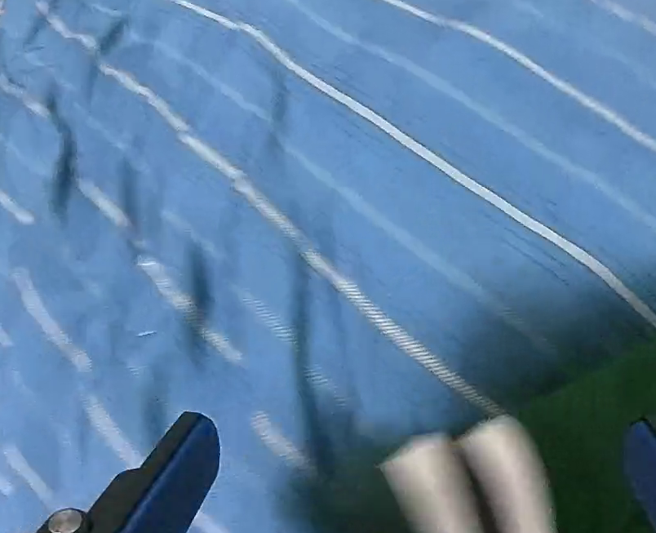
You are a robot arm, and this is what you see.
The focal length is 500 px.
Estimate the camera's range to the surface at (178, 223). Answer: ~22.5 cm
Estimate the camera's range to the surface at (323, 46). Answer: ~23.5 cm
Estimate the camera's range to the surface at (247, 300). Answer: ~20.3 cm
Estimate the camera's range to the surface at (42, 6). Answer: ~30.2 cm
